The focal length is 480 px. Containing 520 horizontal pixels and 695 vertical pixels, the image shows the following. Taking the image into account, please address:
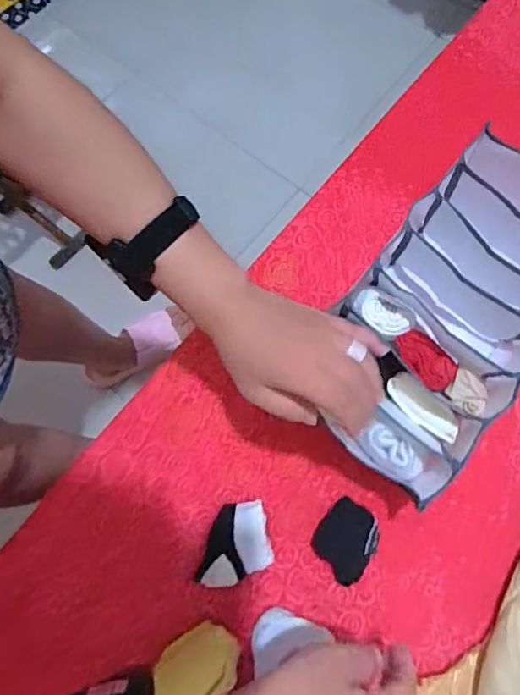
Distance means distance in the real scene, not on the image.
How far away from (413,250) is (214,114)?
154.9 cm

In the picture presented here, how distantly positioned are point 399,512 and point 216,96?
1.710 meters

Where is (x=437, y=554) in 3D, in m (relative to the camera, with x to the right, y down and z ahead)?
(0.190, 0.203, 0.529)

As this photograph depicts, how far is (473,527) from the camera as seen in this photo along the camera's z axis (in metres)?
0.527

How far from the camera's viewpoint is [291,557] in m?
0.555

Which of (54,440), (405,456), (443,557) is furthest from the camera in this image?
(54,440)

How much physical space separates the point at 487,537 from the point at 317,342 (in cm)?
31.9

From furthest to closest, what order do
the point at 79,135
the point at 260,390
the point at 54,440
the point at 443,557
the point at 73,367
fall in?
the point at 73,367 → the point at 54,440 → the point at 443,557 → the point at 260,390 → the point at 79,135

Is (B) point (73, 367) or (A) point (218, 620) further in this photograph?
(B) point (73, 367)

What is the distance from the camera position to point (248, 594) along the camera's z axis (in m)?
0.559

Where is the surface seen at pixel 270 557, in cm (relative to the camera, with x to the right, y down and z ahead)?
(2.1, 19.8, 55.0)

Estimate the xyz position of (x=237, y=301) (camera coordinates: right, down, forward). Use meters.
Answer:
(-0.013, -0.041, 0.384)

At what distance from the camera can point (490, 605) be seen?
1.688 feet

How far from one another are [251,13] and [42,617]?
1727mm

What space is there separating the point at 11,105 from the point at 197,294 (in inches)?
6.52

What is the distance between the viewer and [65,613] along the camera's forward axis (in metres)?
0.579

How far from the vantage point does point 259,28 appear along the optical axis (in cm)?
155.7

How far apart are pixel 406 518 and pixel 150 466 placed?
28.0 centimetres

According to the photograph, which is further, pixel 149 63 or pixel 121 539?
pixel 149 63

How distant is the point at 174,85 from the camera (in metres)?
1.797

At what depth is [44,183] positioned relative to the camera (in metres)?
0.334

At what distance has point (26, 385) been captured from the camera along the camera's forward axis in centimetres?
88.0

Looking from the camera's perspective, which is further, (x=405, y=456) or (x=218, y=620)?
(x=218, y=620)
